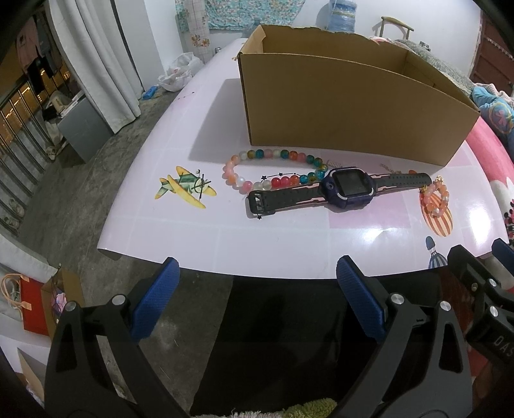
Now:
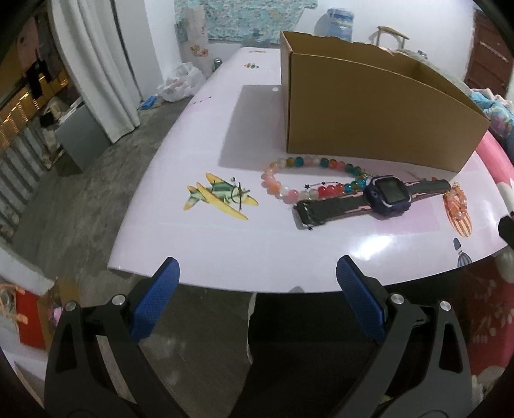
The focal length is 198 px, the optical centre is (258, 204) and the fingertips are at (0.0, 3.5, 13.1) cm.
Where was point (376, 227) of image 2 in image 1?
[329, 219]
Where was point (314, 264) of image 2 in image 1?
[261, 252]
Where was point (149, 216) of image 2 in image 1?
[129, 204]
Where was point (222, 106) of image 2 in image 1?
[202, 101]
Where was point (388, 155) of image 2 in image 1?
[360, 147]
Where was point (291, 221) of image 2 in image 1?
[243, 210]
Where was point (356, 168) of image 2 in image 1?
[317, 160]
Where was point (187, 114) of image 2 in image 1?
[170, 110]
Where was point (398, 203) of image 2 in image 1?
[356, 196]
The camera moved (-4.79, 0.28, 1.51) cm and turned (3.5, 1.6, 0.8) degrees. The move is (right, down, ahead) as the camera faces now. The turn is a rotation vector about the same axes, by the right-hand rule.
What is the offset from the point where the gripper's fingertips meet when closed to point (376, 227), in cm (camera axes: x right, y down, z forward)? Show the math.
In image 1: (329, 219)
Lens distortion: too large to triangulate
Depth by eye ≈ 16.0 cm
Right of the camera ≈ 11.0 cm
Down from the camera ≈ 2.1 cm
Offset = (right, down, depth) - fingertips = (11.0, 2.1, 16.0) - (0.0, 3.5, 13.1) = (11.0, -1.4, 2.9) cm
Is that point where the fingertips would close? no
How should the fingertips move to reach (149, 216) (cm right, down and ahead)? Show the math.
In image 1: (129, 204)
Lens distortion: too large to triangulate
Depth by eye ≈ 17.8 cm
Right of the camera ≈ -11.0 cm
Down from the camera ≈ 1.2 cm
Offset = (right, down, depth) - fingertips = (-11.0, 1.2, 17.8) - (0.0, 3.5, 13.1) = (-11.0, -2.3, 4.7) cm
Is that point where the fingertips would close? no
